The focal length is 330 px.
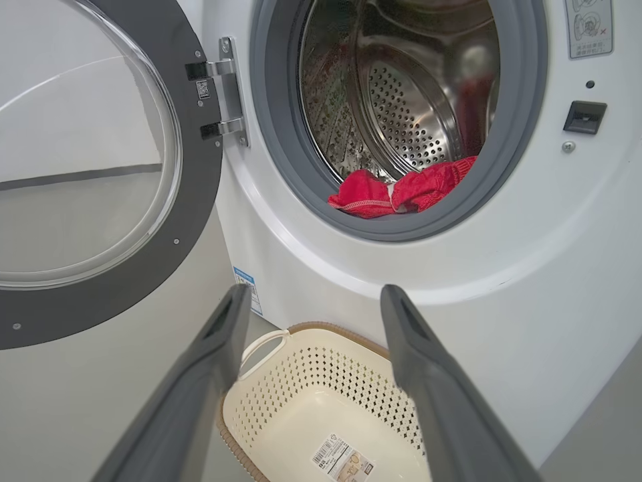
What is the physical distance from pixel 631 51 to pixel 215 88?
0.42m

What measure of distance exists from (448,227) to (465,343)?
138 mm

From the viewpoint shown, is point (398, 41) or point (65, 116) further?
point (398, 41)

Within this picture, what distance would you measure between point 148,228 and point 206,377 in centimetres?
42.7

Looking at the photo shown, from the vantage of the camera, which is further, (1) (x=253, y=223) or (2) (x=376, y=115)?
(2) (x=376, y=115)

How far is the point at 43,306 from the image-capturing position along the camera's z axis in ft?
1.17

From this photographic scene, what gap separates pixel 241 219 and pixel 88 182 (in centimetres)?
23.9

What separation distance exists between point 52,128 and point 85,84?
0.194ft

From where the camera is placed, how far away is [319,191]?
0.47m

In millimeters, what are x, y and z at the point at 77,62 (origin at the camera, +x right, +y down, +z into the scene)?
(-256, -188, 338)

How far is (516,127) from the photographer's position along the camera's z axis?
27.5cm

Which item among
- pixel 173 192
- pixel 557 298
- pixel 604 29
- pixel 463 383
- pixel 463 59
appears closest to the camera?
pixel 463 383

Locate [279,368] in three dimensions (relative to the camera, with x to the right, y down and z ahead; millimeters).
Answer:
(-68, 207, 515)

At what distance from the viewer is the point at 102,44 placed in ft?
1.14

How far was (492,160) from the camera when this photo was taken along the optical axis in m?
0.30

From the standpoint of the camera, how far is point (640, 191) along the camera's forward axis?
0.23 metres

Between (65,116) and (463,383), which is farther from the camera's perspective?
(65,116)

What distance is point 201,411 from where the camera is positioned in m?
0.07

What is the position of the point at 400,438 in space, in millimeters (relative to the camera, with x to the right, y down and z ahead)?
(122, 303, 482)

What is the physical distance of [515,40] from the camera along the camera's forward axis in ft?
0.83

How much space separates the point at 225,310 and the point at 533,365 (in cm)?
36.4

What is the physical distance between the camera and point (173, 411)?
61mm

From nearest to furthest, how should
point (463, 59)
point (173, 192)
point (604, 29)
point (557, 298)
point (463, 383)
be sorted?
point (463, 383) → point (604, 29) → point (557, 298) → point (173, 192) → point (463, 59)
